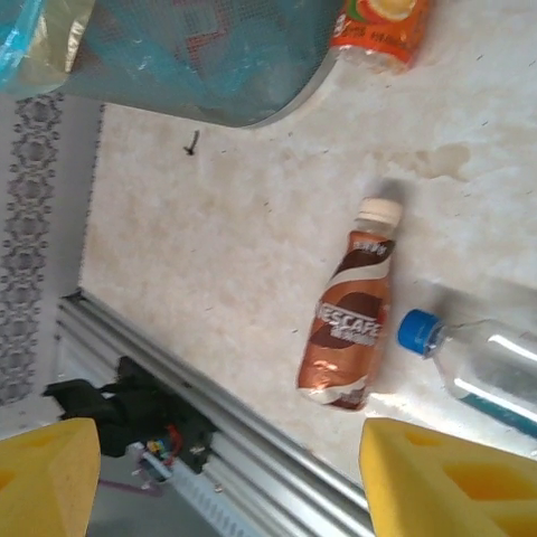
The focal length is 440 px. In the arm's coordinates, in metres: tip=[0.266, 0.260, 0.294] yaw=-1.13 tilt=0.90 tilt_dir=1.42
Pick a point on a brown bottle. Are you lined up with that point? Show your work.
Brown bottle: at (341, 360)
Where the gripper would land if lowered straight down: (532, 325)
Offset right in the image ≈ -0.109 m
Offset up in the image ≈ -0.029 m
Image right, in the arm's axes = (cos(yaw), sin(yaw)) = (cos(-1.13), sin(-1.13)) = (0.427, -0.904)
Image up, in the arm's axes = (-sin(yaw), cos(yaw)) = (0.904, 0.427)
Move = offset right × image right + offset up × image up = -0.109 × (0.427, -0.904) + (-0.029) × (0.904, 0.427) = (-0.073, 0.086) m
Target = tip + move = (0.266, 0.260) + (-0.073, 0.086) = (0.193, 0.346) m
Length of the move = √((-0.073)² + 0.086²) = 0.113 m
Lined up (within 0.02 m)? 0.113 ≥ 0.02, so no
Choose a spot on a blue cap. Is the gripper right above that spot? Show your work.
Blue cap: at (418, 324)
Where the gripper would land if lowered straight down: (532, 325)
Offset right in the image ≈ -0.060 m
Offset up in the image ≈ 0.000 m
Image right, in the arm's axes = (cos(yaw), sin(yaw)) = (cos(-1.13), sin(-1.13)) = (0.427, -0.904)
Image up, in the arm's axes = (-sin(yaw), cos(yaw)) = (0.904, 0.427)
Move = offset right × image right + offset up × image up = -0.060 × (0.427, -0.904) + 0.000 × (0.904, 0.427) = (-0.026, 0.054) m
Target = tip + move = (0.266, 0.260) + (-0.026, 0.054) = (0.240, 0.314) m
Length of the move = √((-0.026)² + 0.054²) = 0.060 m
Lined up (within 0.02 m)? 0.060 ≥ 0.02, so no
